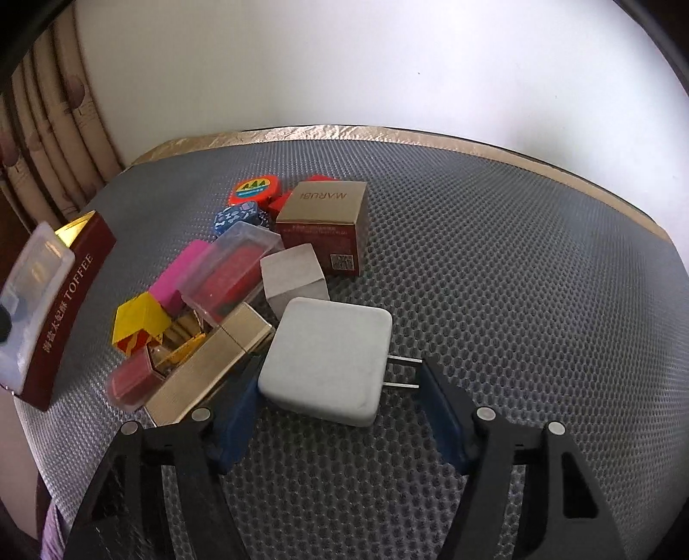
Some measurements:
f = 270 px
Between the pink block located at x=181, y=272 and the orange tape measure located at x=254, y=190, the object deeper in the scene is the orange tape measure.
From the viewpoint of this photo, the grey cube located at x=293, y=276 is 13.9 centimetres away.
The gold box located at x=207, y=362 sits 12.4 centimetres from the camera.
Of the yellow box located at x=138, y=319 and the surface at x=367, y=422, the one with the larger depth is the yellow box located at x=138, y=319.
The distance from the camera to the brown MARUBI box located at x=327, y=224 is 14.3 centimetres.
